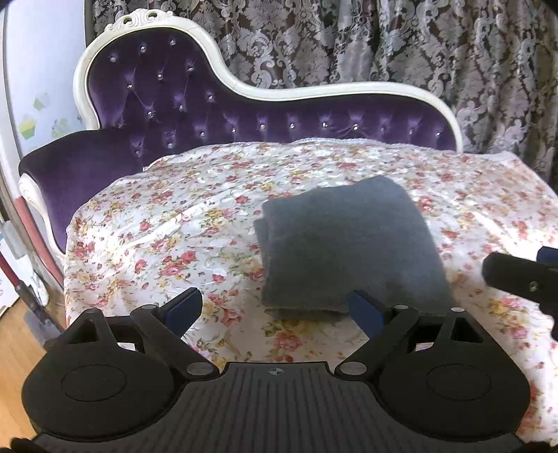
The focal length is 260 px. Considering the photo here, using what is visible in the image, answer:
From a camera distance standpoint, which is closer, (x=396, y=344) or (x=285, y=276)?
(x=396, y=344)

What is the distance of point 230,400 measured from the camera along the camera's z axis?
0.162 feet

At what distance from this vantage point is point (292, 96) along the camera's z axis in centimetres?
70.0

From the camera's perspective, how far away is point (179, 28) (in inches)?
22.94

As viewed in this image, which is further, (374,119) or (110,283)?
(374,119)

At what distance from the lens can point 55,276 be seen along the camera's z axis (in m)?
0.622

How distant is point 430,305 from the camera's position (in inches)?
7.52

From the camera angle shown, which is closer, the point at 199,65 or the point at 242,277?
the point at 242,277

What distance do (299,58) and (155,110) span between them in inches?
18.23

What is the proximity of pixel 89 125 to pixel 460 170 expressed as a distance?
1.017 metres

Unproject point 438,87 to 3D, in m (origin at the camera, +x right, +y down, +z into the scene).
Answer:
(0.524, -0.468, 0.614)

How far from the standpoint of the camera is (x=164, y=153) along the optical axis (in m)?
0.719

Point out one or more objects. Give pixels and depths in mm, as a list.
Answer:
- grey garment (345,244): 249 mm
- floral cover (146,223): 405 mm
- purple chaise (167,105): 662 mm

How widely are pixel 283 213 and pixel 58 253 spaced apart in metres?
0.587

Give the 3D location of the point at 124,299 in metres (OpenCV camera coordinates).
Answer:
(-0.177, 0.077, 0.261)

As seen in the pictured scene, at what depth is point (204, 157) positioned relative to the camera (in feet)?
2.110

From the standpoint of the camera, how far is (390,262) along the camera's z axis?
0.224 meters

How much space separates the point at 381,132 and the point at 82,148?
82.5 cm
